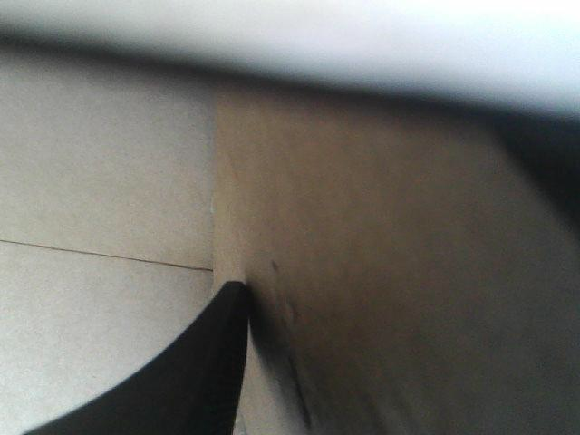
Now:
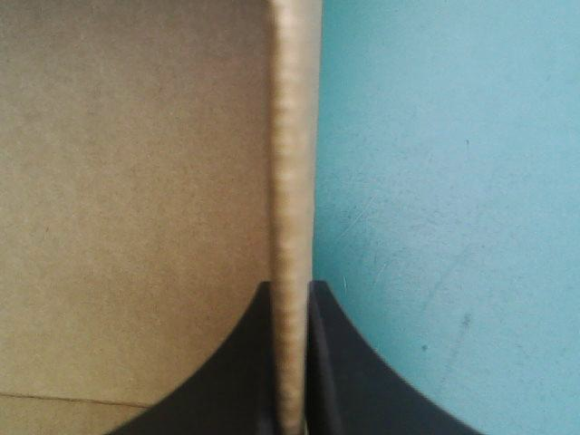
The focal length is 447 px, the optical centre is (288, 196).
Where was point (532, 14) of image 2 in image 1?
out of view
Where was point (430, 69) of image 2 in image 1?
out of view
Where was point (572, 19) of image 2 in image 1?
out of view
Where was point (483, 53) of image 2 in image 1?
out of view
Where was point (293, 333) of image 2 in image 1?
moved
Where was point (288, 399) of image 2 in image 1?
moved
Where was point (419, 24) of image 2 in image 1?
out of view
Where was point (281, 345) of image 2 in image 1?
on the gripper
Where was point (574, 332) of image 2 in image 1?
out of view
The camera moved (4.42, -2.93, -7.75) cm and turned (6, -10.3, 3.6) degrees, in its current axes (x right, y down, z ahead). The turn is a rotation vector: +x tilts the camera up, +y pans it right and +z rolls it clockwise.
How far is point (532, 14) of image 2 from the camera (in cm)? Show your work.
Match in image 1: out of view, so can't triangulate
Estimated depth ≈ 40.1 cm
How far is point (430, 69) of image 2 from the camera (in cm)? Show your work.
Match in image 1: out of view, so can't triangulate
Estimated depth ≈ 40.4 cm
